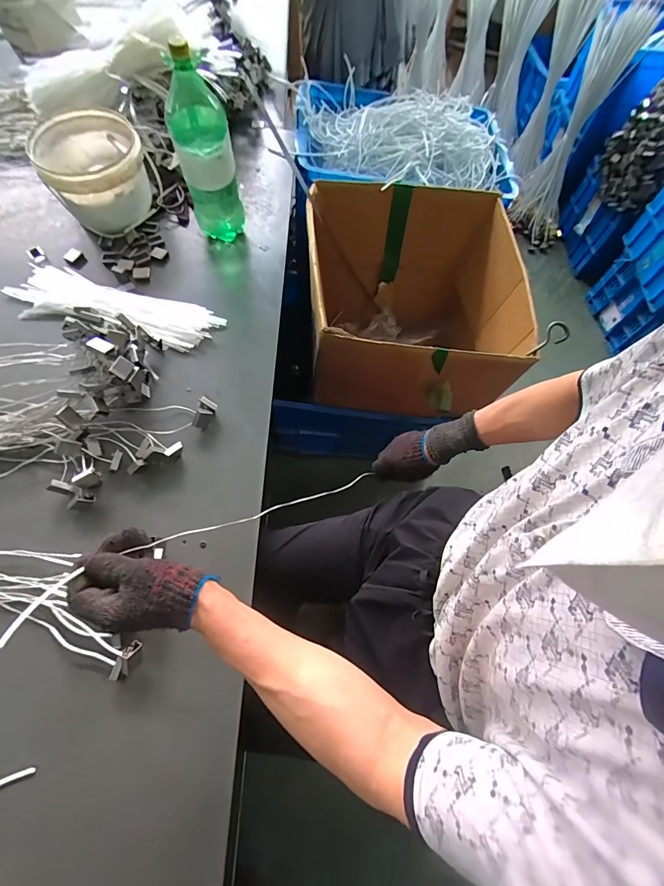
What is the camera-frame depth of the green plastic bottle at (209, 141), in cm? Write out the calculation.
Edge pixels: (170, 40), (234, 241)
True size across the line of sight ≈ 40.8 cm
Size in the image = √((234 − 170)² + (241 − 40)²) = 211 px
Focal length ≈ 380 px
Distance from the camera = focal length × true size ÷ size in the image = 380 × 40.8 ÷ 211 = 73.5 cm
